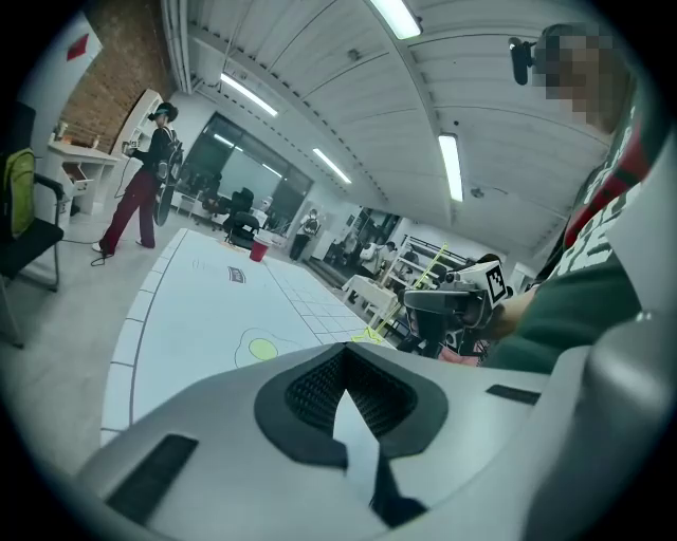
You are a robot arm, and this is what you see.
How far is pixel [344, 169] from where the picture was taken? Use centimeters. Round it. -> That's 367 centimeters.
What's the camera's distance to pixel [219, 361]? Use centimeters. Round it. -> Depth: 16 centimeters.
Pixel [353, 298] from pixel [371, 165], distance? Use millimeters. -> About 3046 millimeters apart.
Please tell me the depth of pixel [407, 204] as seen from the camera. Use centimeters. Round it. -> About 382 centimeters.
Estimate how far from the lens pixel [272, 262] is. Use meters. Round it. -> 0.67 meters from the camera.
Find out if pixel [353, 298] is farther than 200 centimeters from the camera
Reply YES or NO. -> YES
